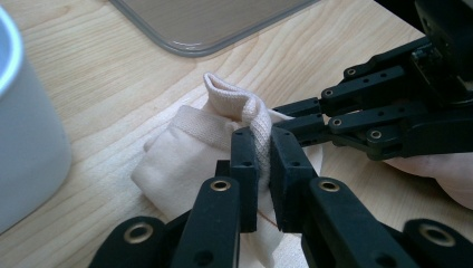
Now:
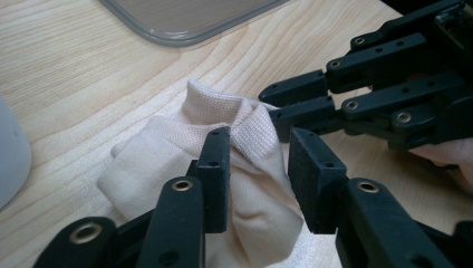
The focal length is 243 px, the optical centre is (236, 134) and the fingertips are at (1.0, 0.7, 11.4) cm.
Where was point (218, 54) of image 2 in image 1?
[230, 63]
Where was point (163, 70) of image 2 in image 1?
[181, 79]
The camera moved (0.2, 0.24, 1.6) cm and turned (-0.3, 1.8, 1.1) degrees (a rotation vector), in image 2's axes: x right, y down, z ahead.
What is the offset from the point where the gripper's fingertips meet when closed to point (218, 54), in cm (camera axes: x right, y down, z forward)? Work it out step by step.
Same point in image 1: (230, 63)
Lens distortion: small
Without the rotation = (230, 63) rotated by (0.3, -1.8, -1.1) degrees = (221, 62)
Disparity in y = 62 − 54 = 8 px, too small to triangulate
Estimated depth ≈ 19.7 cm
Right of the camera = (x − centre x) × depth / focal length = (218 − 236) × 19.7 / 243 = -1.5 cm
Down from the camera = (y − centre y) × depth / focal length = (54 − 134) × 19.7 / 243 = -6.5 cm
Offset = (right, down, depth) − fingertips = (-1.5, -6.5, 19.7) − (1.0, 0.7, 11.4) = (-2.5, -7.2, 8.3) cm
Is that point where the fingertips would close? no
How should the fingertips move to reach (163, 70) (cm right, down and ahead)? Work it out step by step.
Same point in image 1: (181, 79)
Lens distortion: small
Without the rotation = (181, 79) rotated by (0.3, -1.8, -1.1) degrees = (172, 78)
Disparity in x = 172 − 163 = 9 px, too small to triangulate
Estimated depth ≈ 17.2 cm
Right of the camera = (x − centre x) × depth / focal length = (163 − 236) × 17.2 / 243 = -5.2 cm
Down from the camera = (y − centre y) × depth / focal length = (70 − 134) × 17.2 / 243 = -4.5 cm
Offset = (right, down, depth) − fingertips = (-5.2, -4.5, 17.2) − (1.0, 0.7, 11.4) = (-6.2, -5.2, 5.8) cm
Is that point where the fingertips would close? no
